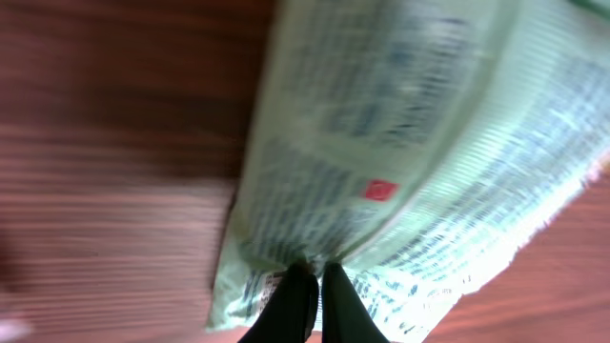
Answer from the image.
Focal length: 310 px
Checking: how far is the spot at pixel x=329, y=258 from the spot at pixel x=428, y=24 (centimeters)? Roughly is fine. Close to 7 cm.
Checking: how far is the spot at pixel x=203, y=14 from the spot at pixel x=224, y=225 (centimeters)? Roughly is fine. Close to 6 cm.
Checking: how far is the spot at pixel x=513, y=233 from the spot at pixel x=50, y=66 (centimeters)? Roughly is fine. Close to 15 cm.
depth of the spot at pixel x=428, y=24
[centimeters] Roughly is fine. Looks like 7 cm.
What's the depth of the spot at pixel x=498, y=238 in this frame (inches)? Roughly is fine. About 5 in from the camera.
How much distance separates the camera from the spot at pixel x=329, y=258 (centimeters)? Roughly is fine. The spot at pixel x=329, y=258 sits about 10 cm away.
